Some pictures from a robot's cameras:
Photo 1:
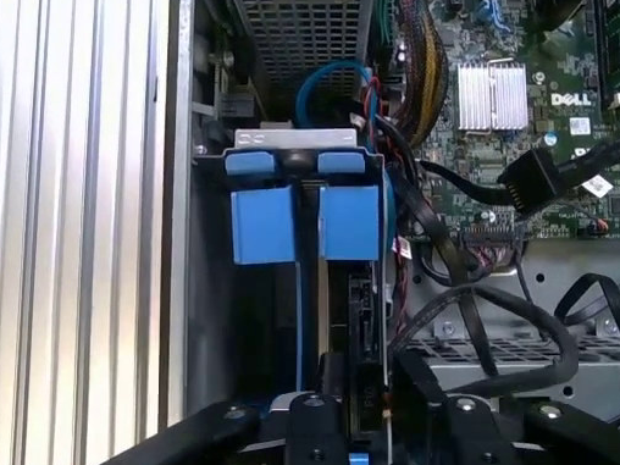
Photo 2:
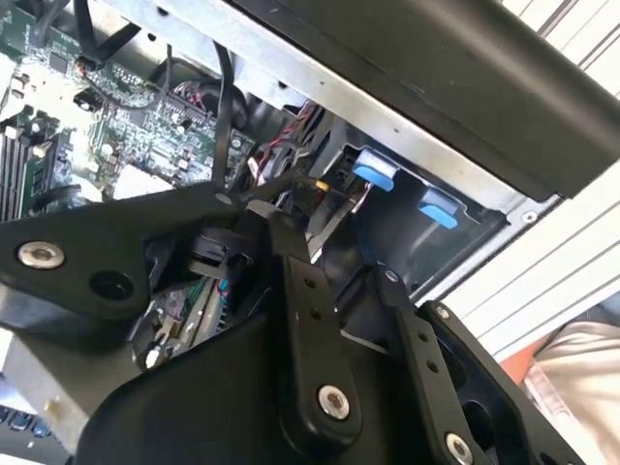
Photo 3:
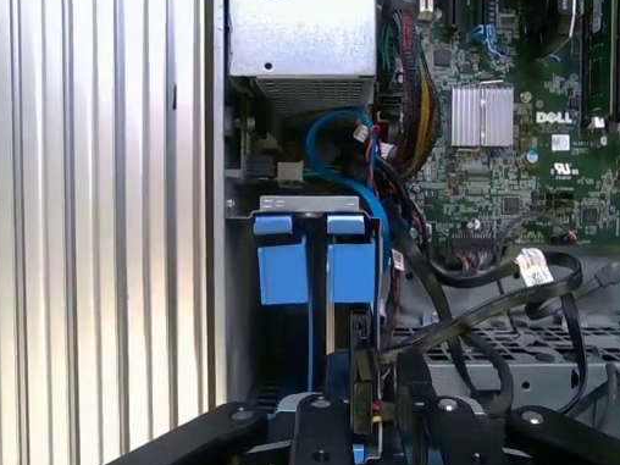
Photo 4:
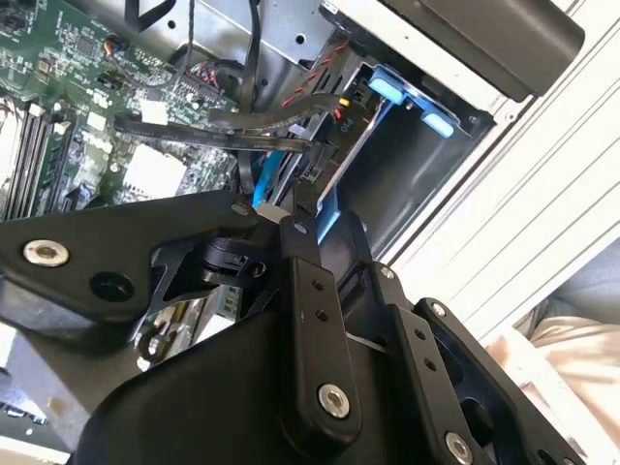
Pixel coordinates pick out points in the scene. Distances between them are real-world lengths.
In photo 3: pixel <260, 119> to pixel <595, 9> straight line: 25.1 centimeters.
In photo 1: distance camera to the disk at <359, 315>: 17.3 centimeters.
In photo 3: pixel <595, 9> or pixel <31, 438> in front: Pixel <595, 9>.
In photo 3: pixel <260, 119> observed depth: 24.4 centimeters.
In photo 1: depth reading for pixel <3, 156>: 34.2 centimeters.
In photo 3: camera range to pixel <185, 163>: 37.2 centimeters.
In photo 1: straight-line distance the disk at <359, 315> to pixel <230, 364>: 8.9 centimeters.
